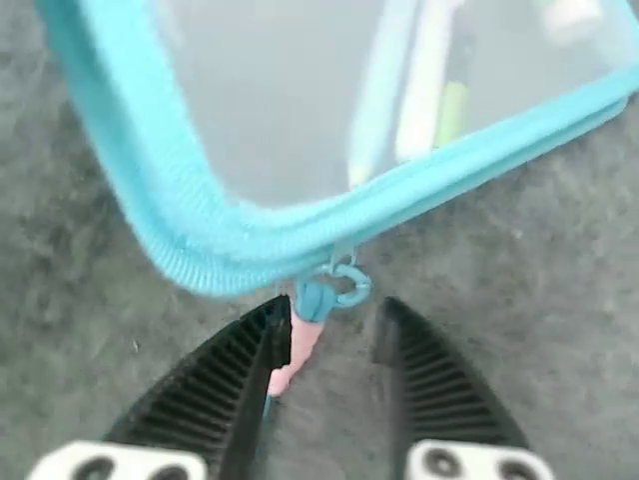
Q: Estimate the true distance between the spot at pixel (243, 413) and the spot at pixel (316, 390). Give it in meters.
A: 0.088 meters
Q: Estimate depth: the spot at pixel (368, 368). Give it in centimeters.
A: 17.9 centimeters
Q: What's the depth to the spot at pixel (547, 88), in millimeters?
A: 205 millimeters
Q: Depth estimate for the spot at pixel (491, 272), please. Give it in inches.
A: 7.5 inches
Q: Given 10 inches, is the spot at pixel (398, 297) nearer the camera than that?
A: yes
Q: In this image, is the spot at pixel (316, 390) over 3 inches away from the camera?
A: yes
